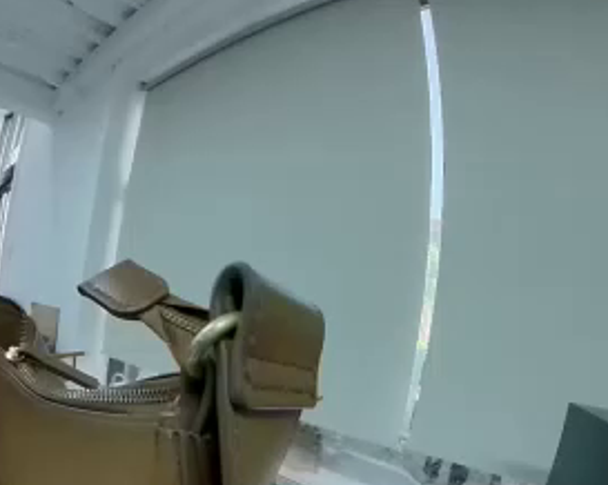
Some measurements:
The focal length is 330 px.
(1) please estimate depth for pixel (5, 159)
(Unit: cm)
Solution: 451.3 cm
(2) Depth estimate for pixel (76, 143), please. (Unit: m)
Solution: 2.110 m
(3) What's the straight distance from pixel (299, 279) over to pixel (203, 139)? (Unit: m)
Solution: 0.930 m
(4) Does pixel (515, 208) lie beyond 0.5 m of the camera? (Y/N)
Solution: Y
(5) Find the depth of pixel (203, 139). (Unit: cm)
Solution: 170.1 cm
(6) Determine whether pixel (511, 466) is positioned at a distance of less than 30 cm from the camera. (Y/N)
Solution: N
